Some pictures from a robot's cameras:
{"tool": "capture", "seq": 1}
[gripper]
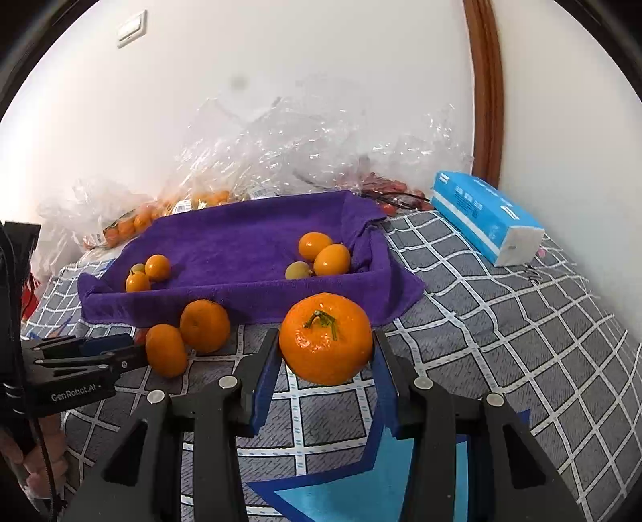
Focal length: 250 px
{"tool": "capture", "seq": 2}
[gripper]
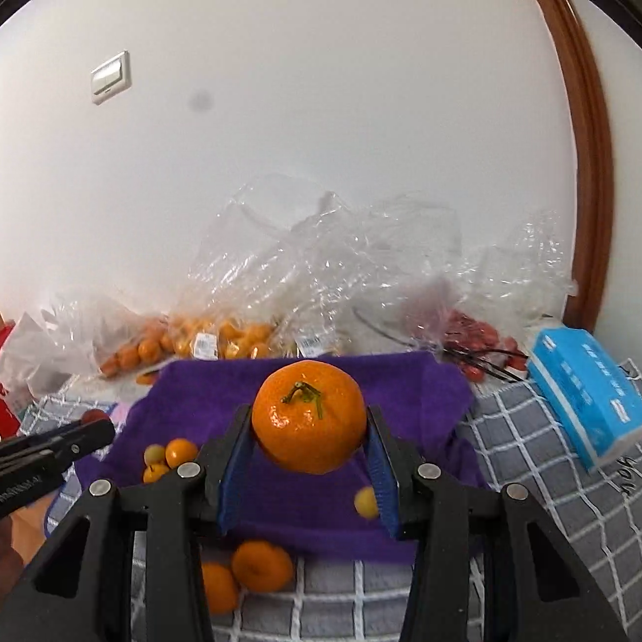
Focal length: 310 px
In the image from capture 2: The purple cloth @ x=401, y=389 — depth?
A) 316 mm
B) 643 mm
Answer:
A
